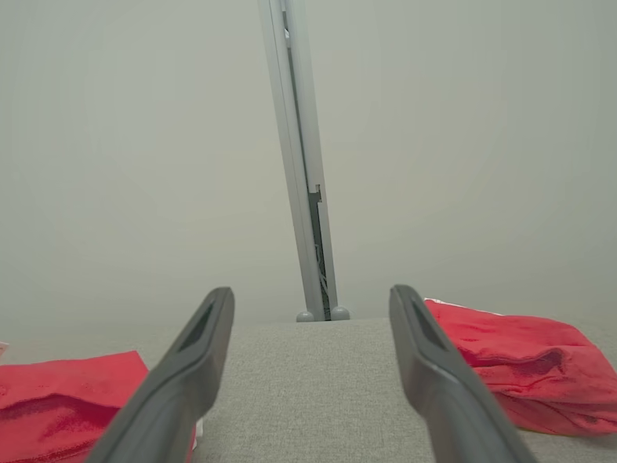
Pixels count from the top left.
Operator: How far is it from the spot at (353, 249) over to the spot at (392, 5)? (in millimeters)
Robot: Around 434 mm, point to point.
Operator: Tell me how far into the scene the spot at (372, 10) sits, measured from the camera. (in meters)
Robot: Estimated at 0.643 m.
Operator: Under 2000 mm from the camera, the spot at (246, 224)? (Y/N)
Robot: Y
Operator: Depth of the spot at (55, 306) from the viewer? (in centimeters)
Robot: About 87.2 cm.
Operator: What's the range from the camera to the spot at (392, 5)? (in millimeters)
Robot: About 638 mm.
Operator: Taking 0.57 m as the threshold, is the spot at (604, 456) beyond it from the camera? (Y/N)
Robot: N
